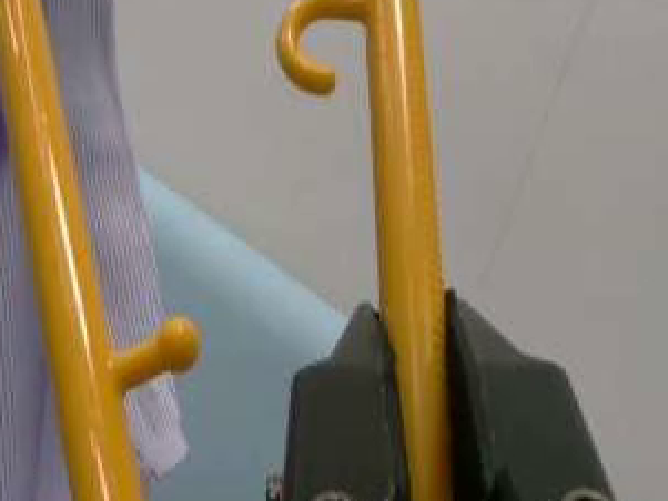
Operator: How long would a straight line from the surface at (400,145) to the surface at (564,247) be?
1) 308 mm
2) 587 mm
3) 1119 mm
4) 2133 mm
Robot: 2)
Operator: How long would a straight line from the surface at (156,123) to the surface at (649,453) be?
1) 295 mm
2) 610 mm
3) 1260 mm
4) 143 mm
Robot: 2)
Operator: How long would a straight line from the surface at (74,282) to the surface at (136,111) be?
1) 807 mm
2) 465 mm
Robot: 1)
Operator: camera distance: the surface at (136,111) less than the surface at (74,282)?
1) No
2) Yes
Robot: 1)
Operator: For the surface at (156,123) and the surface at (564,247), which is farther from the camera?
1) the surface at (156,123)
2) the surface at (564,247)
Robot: 1)
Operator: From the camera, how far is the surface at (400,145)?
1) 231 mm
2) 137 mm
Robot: 2)
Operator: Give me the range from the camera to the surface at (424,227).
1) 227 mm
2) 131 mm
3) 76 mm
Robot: 2)
